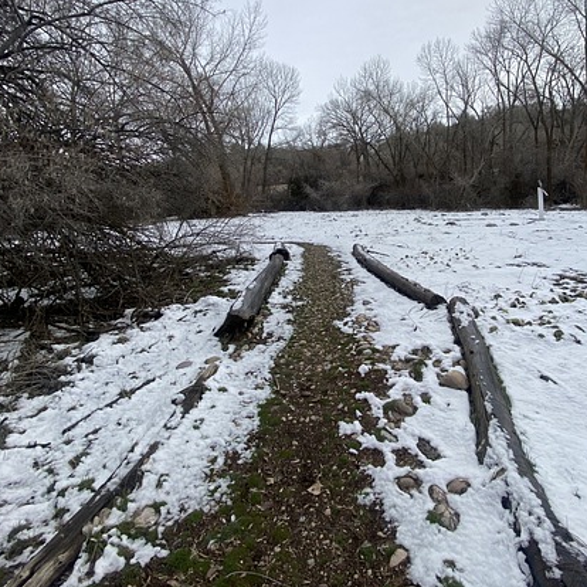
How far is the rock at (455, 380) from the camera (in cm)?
364.0
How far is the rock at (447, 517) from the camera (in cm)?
229.9
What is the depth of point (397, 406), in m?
3.363
